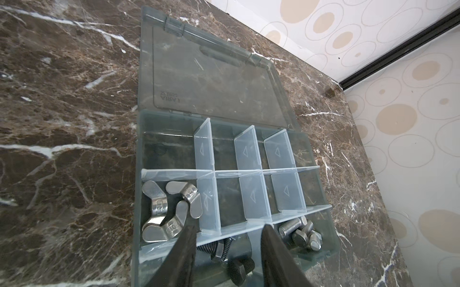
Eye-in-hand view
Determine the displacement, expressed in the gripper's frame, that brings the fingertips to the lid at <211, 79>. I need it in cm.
left 2.8 cm, up 5.2 cm, forward 26.2 cm
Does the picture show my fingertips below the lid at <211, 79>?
yep
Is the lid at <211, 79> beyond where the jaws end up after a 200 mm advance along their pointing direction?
yep
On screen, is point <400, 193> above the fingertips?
yep
